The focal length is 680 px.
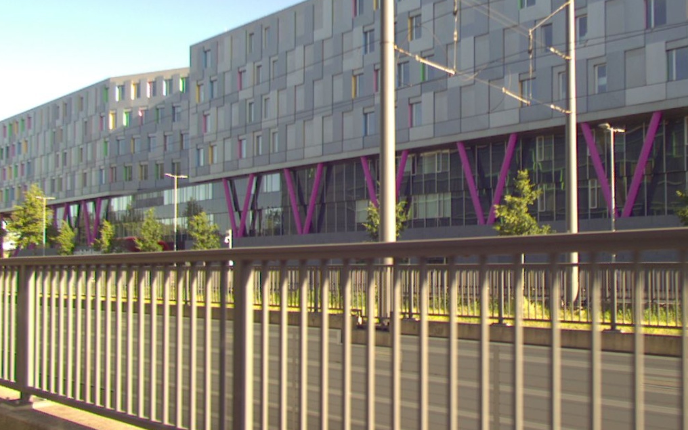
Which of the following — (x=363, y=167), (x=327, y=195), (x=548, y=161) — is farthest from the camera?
(x=327, y=195)

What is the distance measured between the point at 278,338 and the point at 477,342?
509 centimetres

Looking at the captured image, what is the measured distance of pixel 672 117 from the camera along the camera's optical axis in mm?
45151

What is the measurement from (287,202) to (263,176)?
4.92 m

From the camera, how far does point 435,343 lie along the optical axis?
38.4 feet

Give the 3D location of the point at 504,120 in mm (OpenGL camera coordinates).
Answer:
(12474, 7042, -52047)

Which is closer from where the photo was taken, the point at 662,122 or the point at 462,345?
the point at 462,345

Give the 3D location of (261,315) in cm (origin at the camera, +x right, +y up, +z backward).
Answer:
(-186, -221, -1525)

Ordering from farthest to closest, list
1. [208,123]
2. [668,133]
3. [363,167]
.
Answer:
1. [208,123]
2. [363,167]
3. [668,133]

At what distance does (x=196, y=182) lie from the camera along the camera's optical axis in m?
81.0

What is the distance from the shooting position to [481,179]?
55.0m

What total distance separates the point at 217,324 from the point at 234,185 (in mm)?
61460

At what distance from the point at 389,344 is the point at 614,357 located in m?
4.30

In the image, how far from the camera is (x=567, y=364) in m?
9.98

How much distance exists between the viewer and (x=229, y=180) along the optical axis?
76.5 metres

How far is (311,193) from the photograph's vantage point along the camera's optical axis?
67.2 m

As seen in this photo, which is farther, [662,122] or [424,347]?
[662,122]

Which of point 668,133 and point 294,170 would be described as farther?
point 294,170

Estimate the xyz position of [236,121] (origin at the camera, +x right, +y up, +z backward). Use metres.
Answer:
(-11.75, 9.98, -75.94)

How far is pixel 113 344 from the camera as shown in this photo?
63.9ft

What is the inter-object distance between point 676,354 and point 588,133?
41526 mm

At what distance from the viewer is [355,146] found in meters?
63.1

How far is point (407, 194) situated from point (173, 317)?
4375cm
